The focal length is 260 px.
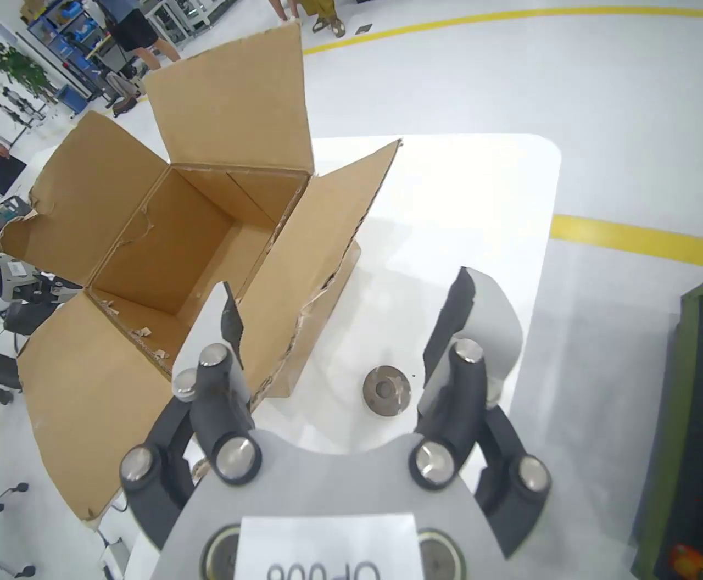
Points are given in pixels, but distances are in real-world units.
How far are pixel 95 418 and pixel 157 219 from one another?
11.75 inches

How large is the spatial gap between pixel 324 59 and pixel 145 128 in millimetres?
2208

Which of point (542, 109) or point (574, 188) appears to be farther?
point (542, 109)

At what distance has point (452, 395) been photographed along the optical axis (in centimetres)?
7.2

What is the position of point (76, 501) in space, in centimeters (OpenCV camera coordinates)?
(-21.8, 18.2, 19.1)

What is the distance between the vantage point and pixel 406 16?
1.794 meters

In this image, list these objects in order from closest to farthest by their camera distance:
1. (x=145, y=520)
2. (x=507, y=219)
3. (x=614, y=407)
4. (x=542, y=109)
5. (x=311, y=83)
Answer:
(x=145, y=520) < (x=507, y=219) < (x=614, y=407) < (x=542, y=109) < (x=311, y=83)

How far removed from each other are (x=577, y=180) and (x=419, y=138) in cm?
89.8

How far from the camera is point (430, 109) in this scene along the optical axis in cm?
134.2

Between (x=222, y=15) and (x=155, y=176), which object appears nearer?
(x=155, y=176)

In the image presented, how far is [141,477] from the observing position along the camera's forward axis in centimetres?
6.3

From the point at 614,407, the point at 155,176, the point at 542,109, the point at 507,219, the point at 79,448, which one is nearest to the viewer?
the point at 79,448

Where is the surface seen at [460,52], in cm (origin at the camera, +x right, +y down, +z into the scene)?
(69.1, -132.7, 143.5)

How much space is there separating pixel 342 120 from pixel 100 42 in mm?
4358

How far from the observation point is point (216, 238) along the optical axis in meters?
0.495

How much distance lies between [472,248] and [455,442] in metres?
0.315

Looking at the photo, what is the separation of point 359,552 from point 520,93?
1.701 m

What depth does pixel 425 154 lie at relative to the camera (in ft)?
1.381

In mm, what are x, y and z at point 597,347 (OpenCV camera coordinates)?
(739, 195, 708)

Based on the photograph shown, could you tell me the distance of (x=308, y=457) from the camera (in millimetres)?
58

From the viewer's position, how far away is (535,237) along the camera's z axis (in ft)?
1.015

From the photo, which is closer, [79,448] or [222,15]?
[79,448]

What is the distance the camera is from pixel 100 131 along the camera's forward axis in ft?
1.181
